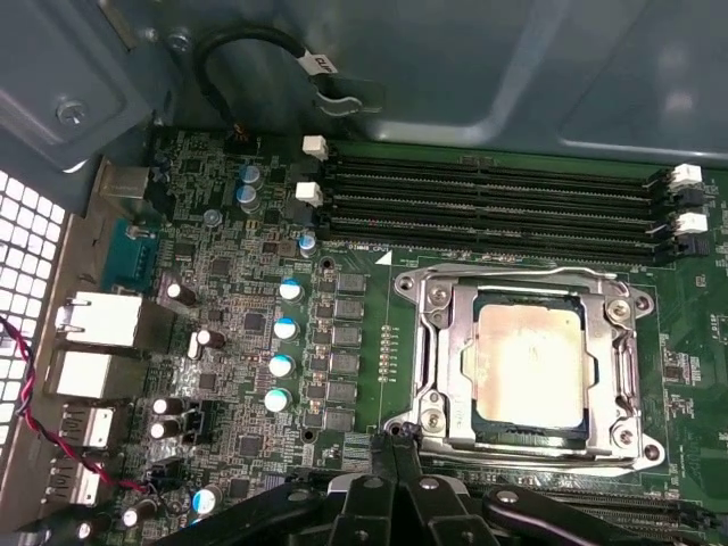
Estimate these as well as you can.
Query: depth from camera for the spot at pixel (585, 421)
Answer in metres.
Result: In this image, the depth of the spot at pixel (585, 421) is roughly 0.163 metres.
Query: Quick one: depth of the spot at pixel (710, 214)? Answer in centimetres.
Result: The depth of the spot at pixel (710, 214) is 19.0 centimetres.
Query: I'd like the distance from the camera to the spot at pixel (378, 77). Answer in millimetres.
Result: The spot at pixel (378, 77) is at a depth of 164 millimetres.
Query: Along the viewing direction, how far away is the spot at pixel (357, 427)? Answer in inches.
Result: Seen from the camera, the spot at pixel (357, 427) lies at a depth of 6.6 inches.
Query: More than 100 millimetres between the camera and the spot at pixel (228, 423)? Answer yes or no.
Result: Yes.
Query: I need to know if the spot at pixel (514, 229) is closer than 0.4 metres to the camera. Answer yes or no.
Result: Yes.
